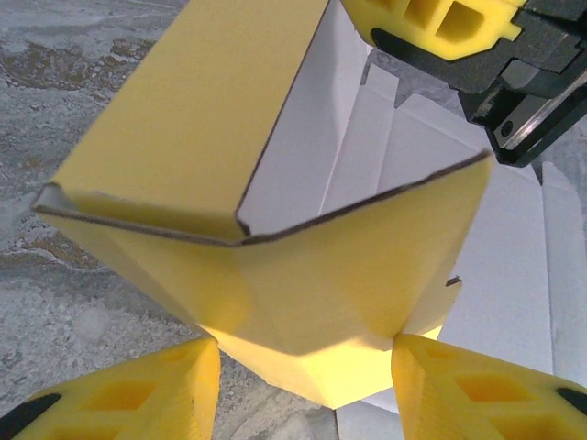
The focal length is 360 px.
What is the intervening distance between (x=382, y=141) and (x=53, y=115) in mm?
183

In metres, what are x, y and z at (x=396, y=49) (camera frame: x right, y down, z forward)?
(0.030, -0.052, 0.109)

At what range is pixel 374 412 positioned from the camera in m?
0.166

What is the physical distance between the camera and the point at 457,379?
0.068 metres

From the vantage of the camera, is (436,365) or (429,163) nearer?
(436,365)

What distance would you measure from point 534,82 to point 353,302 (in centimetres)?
8.7

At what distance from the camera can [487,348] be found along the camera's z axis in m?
0.203

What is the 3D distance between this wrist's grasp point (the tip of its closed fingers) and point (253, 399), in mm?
72

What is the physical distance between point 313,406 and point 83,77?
19.1cm

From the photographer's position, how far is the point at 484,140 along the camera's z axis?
279mm

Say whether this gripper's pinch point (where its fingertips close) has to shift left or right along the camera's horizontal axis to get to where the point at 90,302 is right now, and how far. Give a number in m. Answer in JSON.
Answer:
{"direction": "left", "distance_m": 0.084}

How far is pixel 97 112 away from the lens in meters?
0.173

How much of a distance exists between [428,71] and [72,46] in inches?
6.91

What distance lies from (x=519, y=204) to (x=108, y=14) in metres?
0.296

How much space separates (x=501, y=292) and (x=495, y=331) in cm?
2.7

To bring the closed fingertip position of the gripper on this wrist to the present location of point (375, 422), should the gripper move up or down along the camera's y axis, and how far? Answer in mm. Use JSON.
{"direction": "down", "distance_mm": 58}

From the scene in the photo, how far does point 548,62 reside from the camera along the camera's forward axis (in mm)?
98

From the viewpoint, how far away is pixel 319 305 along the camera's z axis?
0.069 metres

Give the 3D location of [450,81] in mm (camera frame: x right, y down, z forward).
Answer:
(47, -43, 111)

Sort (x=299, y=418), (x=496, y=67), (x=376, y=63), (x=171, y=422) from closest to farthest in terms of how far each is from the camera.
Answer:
(x=171, y=422), (x=496, y=67), (x=299, y=418), (x=376, y=63)

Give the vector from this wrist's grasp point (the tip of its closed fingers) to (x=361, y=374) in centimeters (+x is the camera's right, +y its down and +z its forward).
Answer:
(1.9, 1.4, 2.2)

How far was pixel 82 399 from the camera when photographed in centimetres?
6.2

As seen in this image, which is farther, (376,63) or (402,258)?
(376,63)

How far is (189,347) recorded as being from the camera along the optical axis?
0.271 ft

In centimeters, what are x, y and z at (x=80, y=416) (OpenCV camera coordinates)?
(-3.5, 3.2, 5.8)

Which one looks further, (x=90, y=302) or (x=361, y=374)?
(x=90, y=302)

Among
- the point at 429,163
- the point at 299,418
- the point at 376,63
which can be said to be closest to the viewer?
the point at 299,418
